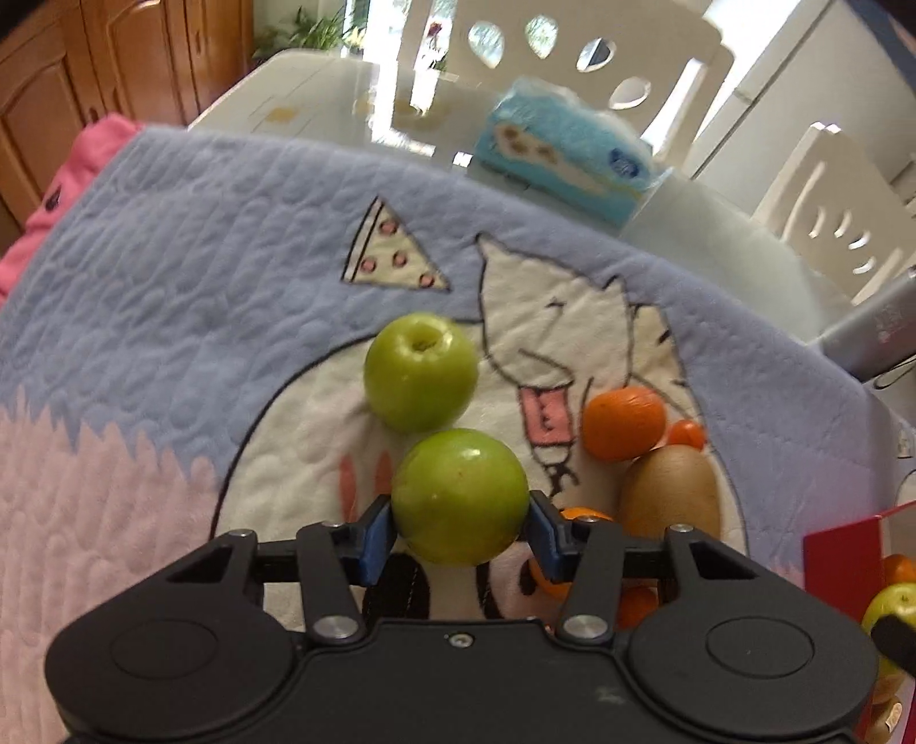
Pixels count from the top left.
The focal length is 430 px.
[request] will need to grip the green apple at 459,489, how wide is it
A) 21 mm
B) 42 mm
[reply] B
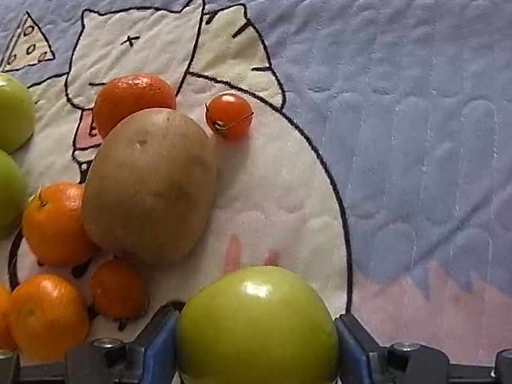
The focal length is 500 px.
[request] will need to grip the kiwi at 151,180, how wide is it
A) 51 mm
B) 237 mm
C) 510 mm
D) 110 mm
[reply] A
